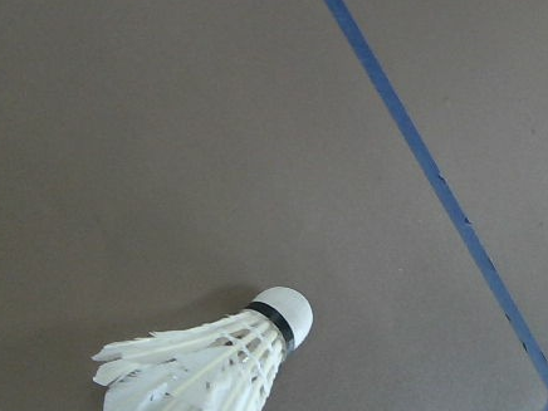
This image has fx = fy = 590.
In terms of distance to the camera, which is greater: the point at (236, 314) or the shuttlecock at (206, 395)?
the point at (236, 314)
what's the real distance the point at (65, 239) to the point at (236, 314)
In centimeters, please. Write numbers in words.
seven centimetres
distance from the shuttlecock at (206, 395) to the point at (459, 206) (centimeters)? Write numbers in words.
nineteen centimetres
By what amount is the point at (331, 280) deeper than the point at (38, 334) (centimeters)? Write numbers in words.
six centimetres
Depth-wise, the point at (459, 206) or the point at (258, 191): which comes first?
the point at (258, 191)
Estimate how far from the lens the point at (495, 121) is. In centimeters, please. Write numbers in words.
thirty-four centimetres
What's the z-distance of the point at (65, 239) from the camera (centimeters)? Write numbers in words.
twenty-three centimetres
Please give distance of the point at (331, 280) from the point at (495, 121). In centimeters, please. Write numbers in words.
fourteen centimetres
